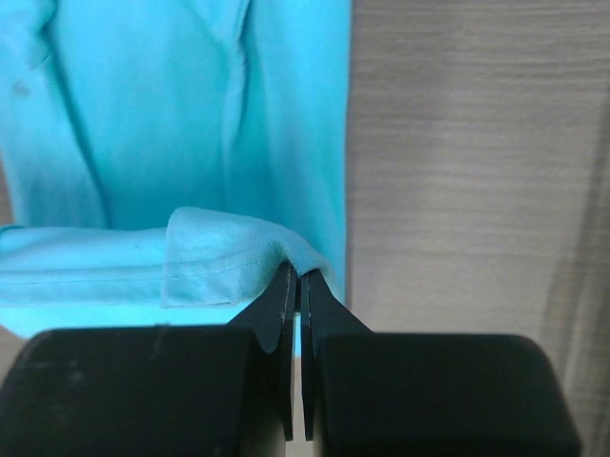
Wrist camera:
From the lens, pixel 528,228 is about 23.9 cm away.
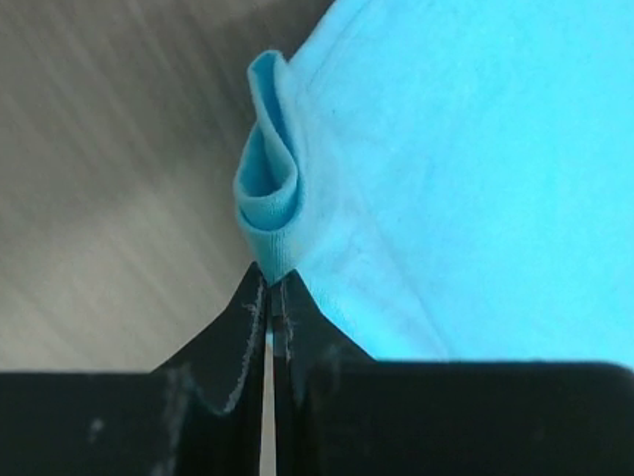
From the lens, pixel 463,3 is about 28.2 cm away.
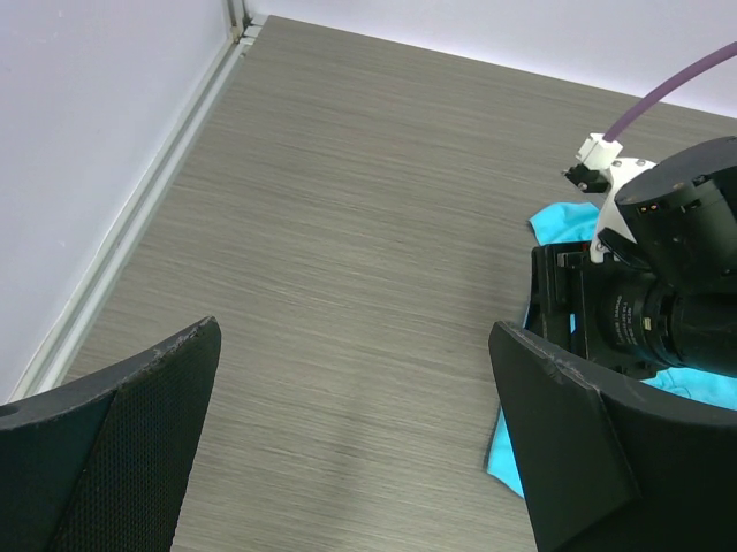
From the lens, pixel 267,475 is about 37.9 cm away.
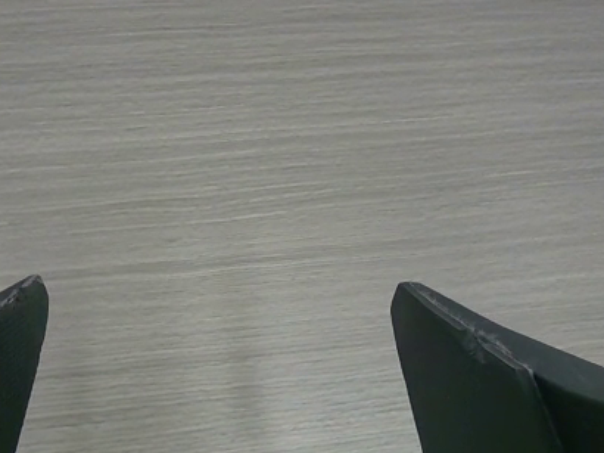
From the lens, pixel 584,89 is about 49.5 cm away.
